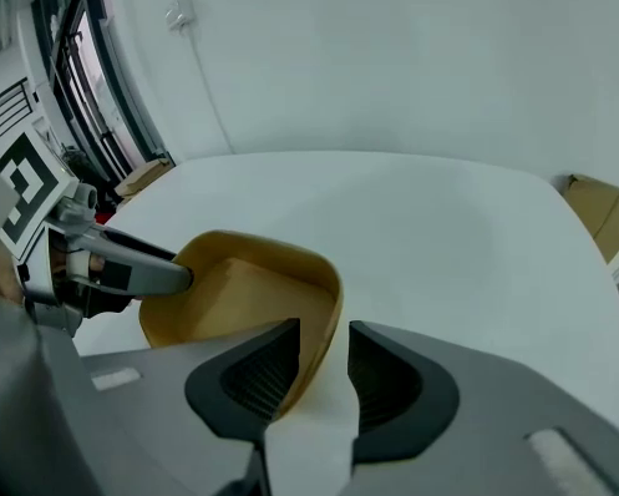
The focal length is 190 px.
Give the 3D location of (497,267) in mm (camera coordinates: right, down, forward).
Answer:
(169, 21, 124)

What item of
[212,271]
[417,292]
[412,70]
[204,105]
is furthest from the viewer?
[204,105]

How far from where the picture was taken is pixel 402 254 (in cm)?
16.9

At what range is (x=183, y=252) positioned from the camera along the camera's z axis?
0.165 metres

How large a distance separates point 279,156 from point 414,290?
420 millimetres

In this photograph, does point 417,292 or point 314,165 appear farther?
point 314,165

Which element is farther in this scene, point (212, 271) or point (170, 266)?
point (212, 271)

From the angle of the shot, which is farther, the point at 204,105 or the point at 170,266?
the point at 204,105

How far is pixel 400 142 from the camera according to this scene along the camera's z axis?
14.94 inches

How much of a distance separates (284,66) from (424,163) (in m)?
0.394

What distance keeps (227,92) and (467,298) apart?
0.690 m

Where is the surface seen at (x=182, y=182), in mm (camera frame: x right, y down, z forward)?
(-394, -192, 507)

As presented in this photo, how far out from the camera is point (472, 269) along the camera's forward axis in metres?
0.133

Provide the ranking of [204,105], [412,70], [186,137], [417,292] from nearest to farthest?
[417,292]
[412,70]
[204,105]
[186,137]

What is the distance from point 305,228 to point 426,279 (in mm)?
146

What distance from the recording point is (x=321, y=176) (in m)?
0.312

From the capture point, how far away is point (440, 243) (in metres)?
0.163

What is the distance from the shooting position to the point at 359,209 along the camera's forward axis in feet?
0.748

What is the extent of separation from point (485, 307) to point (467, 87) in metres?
0.427

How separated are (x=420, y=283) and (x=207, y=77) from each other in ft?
2.362

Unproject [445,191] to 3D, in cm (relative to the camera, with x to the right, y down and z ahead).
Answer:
(18.3, -7.5, 21.0)

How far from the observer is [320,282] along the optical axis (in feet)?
0.470

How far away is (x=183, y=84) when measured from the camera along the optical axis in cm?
43.4
